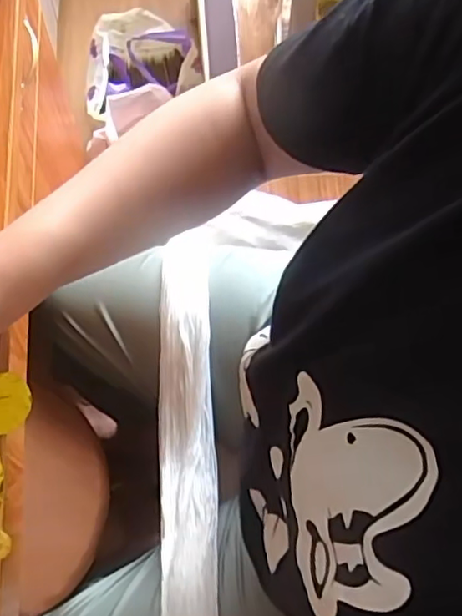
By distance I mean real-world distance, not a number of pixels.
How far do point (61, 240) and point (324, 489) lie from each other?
213mm

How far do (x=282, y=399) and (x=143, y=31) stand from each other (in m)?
1.014

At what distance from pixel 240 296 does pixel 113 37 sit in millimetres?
781

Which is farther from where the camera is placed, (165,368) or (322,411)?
(165,368)

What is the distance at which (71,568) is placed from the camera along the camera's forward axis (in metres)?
0.635

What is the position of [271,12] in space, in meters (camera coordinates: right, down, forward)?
(0.058, -0.451, 0.921)

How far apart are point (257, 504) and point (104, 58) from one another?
36.63 inches

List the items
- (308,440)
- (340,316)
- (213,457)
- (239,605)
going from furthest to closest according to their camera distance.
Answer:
(213,457) > (239,605) > (308,440) > (340,316)

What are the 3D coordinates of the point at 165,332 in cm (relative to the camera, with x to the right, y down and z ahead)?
(-6.9, 2.5, 61.4)

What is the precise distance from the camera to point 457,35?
10.54 inches

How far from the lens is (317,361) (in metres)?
0.325

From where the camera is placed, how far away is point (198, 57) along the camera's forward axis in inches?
44.97

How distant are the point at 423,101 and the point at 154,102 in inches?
33.81

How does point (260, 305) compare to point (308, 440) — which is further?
point (260, 305)

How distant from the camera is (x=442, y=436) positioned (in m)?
0.258

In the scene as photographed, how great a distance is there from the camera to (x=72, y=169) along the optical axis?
1.001m

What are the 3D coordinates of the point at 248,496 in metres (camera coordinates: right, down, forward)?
(0.013, 0.157, 0.506)

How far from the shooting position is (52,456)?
0.644 m

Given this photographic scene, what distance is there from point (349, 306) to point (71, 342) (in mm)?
443

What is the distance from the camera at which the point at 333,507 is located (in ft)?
1.037

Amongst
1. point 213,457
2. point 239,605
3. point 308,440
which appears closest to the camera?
point 308,440

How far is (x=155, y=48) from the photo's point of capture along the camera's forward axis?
1186 mm

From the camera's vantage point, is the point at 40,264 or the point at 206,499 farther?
the point at 206,499
